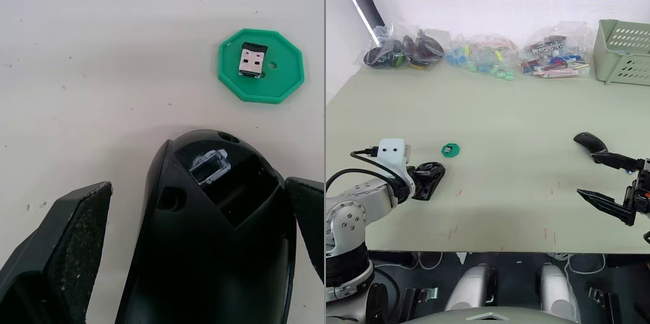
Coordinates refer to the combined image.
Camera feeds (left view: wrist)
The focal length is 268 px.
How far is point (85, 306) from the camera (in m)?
0.073
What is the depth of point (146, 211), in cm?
8.7
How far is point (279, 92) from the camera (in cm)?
13.5
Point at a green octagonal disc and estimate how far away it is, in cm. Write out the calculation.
Pixel: (261, 65)
Endpoints: (218, 64), (302, 68)
Apparent size = sqrt((302 - 218)^2 + (68 - 64)^2) = 84 px
Real size ≈ 4.4 cm
Distance = focal length * real size / apparent size = 268 * 4.4 / 84 = 14.0 cm
